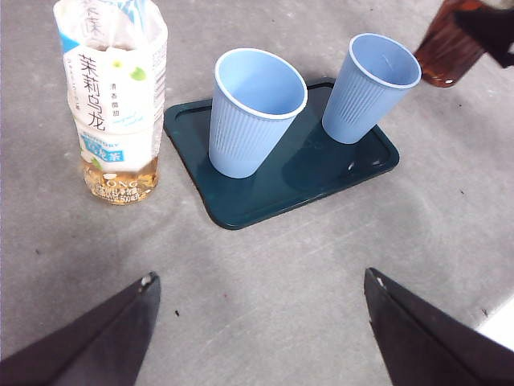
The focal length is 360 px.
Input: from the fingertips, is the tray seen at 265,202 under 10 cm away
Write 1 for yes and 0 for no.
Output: 0
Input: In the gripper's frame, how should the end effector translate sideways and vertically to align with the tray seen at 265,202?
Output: 0.1 cm to the right, 6.9 cm down
